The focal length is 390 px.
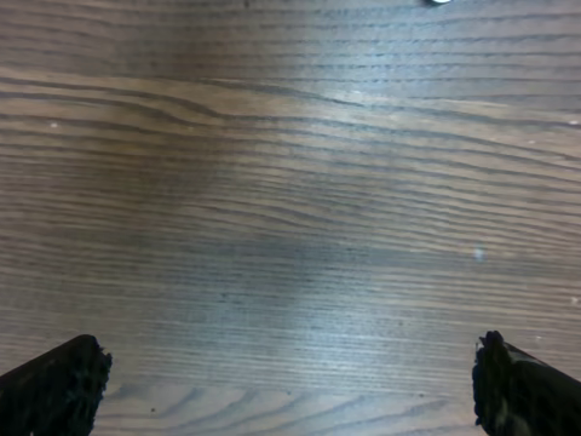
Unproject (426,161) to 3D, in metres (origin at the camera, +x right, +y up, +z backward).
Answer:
(0.064, 0.026, -0.183)

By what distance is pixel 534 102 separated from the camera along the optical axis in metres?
0.17

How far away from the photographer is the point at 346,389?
224mm

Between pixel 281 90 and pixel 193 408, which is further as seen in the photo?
pixel 193 408

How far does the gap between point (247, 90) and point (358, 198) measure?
71mm

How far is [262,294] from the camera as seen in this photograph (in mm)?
204

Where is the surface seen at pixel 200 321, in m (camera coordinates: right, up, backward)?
(-0.048, -0.055, -0.208)

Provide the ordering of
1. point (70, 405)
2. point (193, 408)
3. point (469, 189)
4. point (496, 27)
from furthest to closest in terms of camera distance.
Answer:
point (193, 408) > point (469, 189) > point (496, 27) > point (70, 405)

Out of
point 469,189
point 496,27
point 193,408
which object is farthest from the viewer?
point 193,408

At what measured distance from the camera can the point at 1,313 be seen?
20.5 cm

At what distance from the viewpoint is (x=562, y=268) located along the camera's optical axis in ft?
0.66

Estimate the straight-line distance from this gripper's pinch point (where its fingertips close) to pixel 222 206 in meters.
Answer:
0.11

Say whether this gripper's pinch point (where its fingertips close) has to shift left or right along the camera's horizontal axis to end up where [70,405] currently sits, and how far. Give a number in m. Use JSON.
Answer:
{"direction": "left", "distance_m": 0.047}

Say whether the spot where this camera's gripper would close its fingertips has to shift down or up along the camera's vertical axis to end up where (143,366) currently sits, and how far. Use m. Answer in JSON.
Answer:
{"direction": "down", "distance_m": 0.048}

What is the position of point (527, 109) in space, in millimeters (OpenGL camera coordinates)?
(108, 49, -176)

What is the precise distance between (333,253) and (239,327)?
0.213 feet

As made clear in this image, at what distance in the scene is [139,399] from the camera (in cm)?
22.5

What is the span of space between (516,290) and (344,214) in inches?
4.02

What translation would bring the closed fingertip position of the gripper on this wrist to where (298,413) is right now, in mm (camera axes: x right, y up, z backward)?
(4, -81, -134)

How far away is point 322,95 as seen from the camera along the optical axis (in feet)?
0.57

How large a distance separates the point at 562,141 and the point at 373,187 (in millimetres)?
90

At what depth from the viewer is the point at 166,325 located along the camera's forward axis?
0.21m

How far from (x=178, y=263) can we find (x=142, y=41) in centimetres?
10.2

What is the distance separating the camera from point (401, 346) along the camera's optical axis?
0.21 m

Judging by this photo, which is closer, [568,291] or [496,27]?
[496,27]

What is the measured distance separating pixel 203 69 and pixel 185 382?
6.53 inches

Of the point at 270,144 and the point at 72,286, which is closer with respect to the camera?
the point at 270,144
